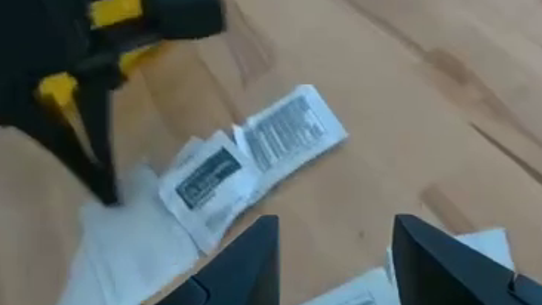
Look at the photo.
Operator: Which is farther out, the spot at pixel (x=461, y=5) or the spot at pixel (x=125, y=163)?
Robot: The spot at pixel (x=125, y=163)
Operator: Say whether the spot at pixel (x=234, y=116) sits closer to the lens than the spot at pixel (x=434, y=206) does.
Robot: Nope
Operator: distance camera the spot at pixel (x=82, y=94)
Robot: 24.6 cm
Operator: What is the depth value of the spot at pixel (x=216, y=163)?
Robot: 27.7 cm
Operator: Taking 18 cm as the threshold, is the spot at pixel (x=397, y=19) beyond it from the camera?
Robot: Yep
